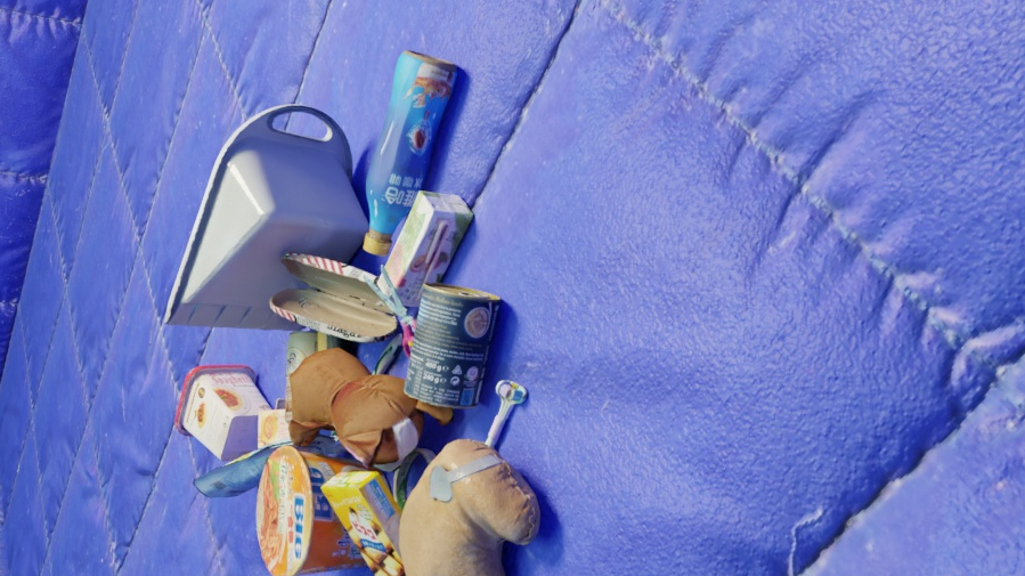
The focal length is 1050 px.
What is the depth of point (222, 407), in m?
1.445
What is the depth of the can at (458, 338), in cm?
101.6
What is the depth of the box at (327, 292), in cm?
119.3
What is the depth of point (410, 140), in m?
1.107
